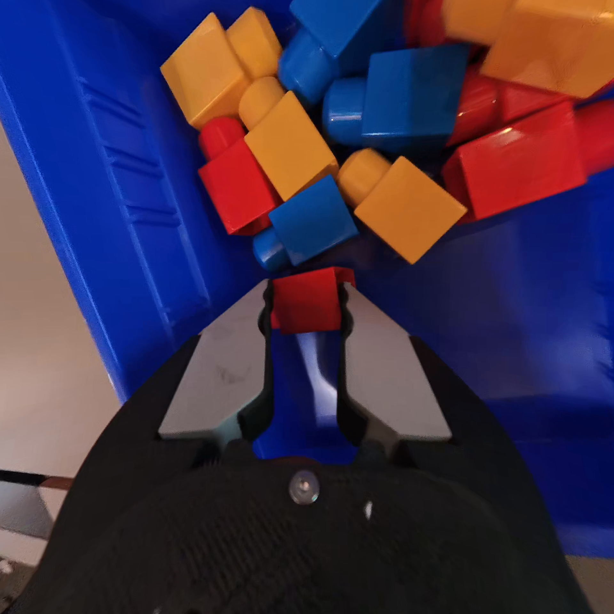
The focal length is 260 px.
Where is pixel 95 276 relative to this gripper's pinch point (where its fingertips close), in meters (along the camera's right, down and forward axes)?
(-0.076, 0.004, -0.059)

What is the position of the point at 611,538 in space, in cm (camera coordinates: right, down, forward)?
(12.7, 9.6, 10.8)

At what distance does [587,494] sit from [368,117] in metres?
0.201

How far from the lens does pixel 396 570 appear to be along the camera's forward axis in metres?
0.040

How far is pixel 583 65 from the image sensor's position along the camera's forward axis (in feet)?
0.261

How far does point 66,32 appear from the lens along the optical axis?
9.7cm

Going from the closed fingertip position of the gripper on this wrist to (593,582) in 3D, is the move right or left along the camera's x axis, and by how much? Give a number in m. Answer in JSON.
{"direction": "right", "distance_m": 0.183}

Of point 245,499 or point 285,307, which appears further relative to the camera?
point 285,307

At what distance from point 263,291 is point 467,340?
12.2 centimetres

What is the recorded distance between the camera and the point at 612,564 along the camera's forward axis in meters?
0.158

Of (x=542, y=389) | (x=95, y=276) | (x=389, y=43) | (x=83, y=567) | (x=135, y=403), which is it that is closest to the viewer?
(x=83, y=567)

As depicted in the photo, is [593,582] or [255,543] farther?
[593,582]

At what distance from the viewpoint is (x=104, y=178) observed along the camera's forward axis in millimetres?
101

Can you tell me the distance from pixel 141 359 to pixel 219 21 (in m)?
0.166

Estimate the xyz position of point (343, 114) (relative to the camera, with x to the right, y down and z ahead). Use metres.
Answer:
(0.017, -0.088, 0.118)

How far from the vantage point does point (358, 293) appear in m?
0.118

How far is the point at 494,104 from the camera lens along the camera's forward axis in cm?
10.2

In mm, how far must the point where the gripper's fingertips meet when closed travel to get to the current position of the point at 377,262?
45

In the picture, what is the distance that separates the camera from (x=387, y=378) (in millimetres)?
77

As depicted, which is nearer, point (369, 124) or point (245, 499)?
point (245, 499)

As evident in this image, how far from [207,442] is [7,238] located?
330 mm

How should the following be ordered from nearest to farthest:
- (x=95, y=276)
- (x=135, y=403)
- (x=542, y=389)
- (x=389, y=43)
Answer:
(x=135, y=403) < (x=95, y=276) < (x=389, y=43) < (x=542, y=389)

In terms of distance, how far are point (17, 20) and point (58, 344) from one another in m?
0.267

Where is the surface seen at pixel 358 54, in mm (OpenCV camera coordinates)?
(24, -116, 119)

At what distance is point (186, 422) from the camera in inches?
2.56

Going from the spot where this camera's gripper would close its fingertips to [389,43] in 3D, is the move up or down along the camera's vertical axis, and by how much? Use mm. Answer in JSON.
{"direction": "up", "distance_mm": 114}

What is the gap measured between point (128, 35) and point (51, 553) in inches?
7.54
